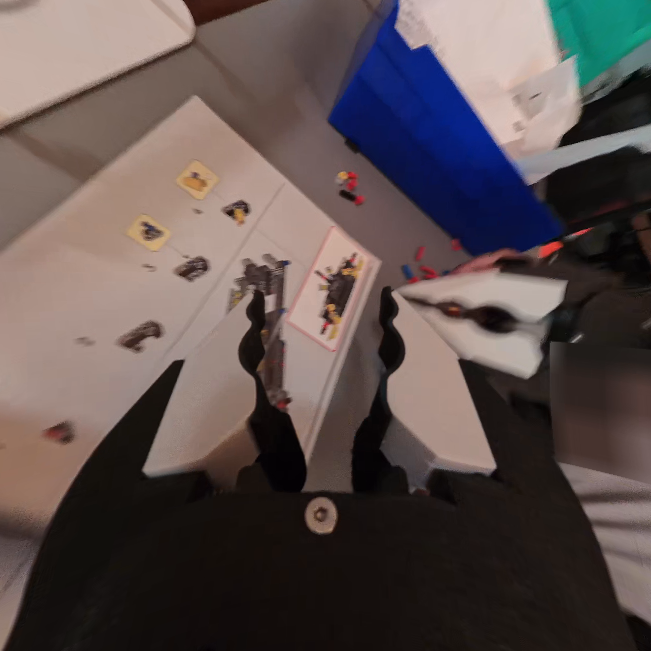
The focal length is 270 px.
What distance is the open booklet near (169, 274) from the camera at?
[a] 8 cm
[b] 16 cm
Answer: [b]
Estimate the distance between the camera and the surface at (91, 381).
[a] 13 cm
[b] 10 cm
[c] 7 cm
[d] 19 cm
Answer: [a]
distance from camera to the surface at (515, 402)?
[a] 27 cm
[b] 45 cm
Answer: [a]
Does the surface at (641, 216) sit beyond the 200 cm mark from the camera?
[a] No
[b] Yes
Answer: [b]
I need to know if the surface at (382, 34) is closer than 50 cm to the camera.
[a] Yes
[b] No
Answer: [a]
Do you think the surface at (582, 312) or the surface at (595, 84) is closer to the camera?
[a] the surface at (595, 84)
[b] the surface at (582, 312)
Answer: [b]
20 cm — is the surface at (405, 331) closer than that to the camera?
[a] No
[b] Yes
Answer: [b]
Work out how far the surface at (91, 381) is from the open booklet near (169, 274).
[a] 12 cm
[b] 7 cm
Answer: [b]
